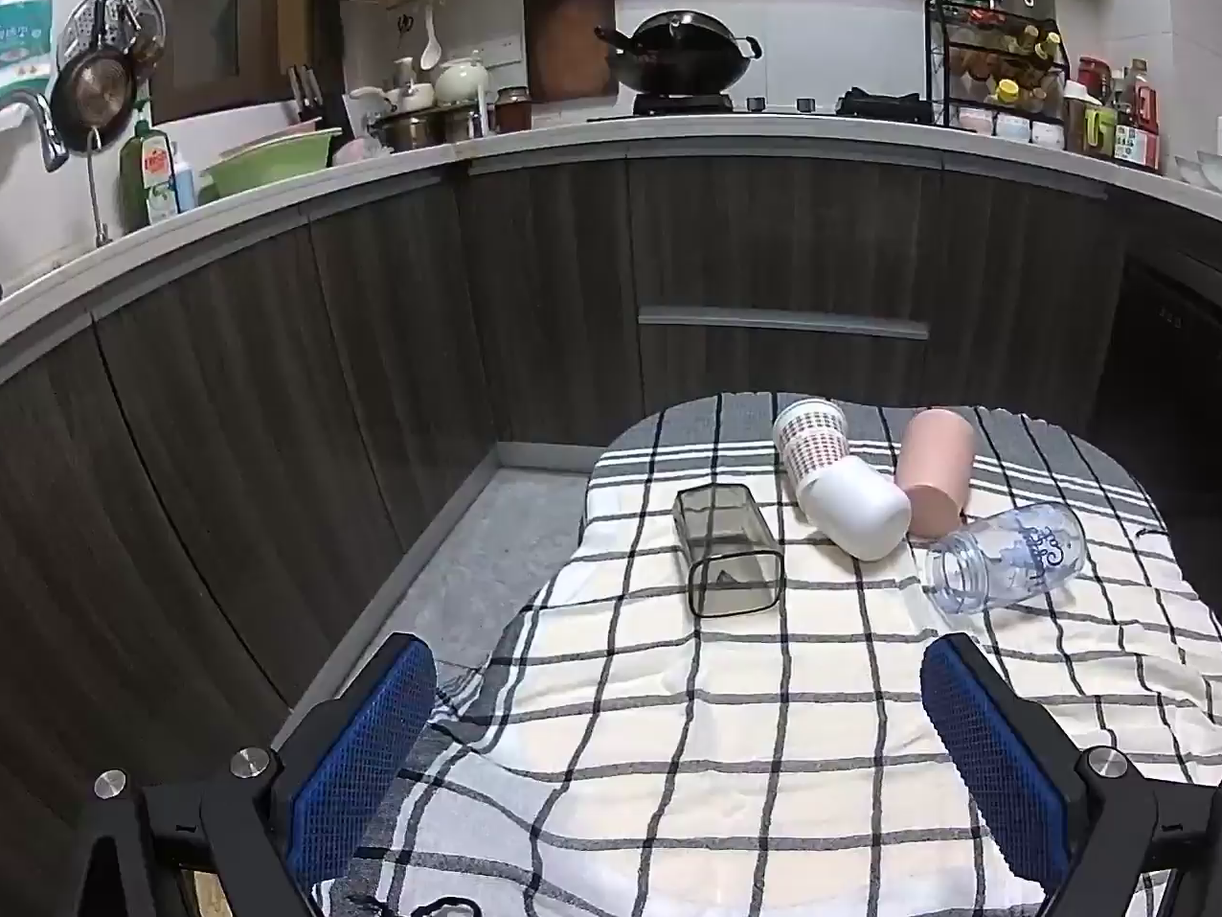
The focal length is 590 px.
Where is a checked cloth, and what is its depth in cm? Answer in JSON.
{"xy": [735, 817], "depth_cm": 28.0}
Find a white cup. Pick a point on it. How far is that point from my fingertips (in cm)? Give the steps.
Where the fingertips would meet: pixel (676, 624), depth ≈ 13.1 cm
White cup: pixel (857, 506), depth ≈ 43.9 cm
Ahead = object depth - fingertip depth = 43.9 - 13.1 = 30.8 cm
Right of the fingertips ≈ 13.9 cm
Down from the fingertips ≈ -0.8 cm
Distance = sqrt(ahead^2 + right^2 + down^2) = sqrt(30.8^2 + 13.9^2 + (-0.8)^2) = 33.8 cm
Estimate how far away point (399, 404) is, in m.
1.03
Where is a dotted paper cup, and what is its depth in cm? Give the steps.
Location: (809, 428)
Edges: (782, 457), (847, 432)
Size in the image = sqrt((847 - 782)^2 + (457 - 432)^2) = 70 px
Physical size ≈ 6.4 cm
Distance = focal length * physical size / size in the image = 590 * 6.4 / 70 = 53.9 cm
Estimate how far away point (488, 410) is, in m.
1.38
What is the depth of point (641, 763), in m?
0.31
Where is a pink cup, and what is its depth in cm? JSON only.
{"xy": [937, 454], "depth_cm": 47.3}
